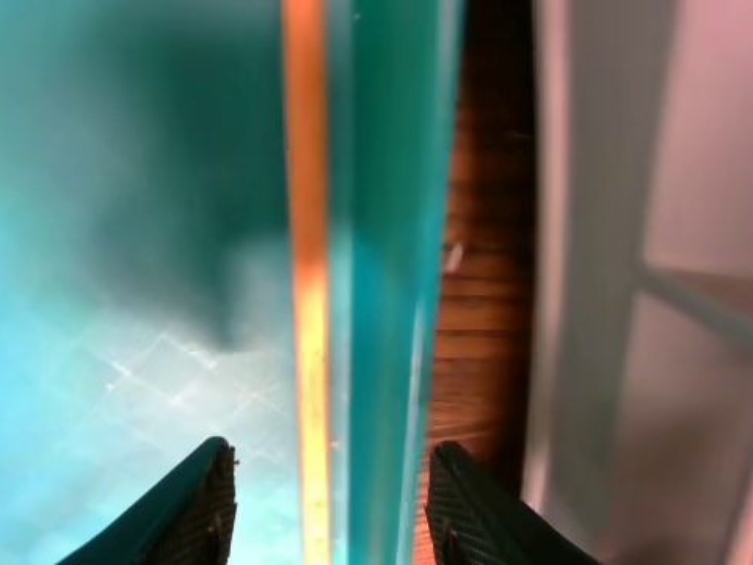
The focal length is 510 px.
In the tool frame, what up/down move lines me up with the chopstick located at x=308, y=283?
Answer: 25 mm up
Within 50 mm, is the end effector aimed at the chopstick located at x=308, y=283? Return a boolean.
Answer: true
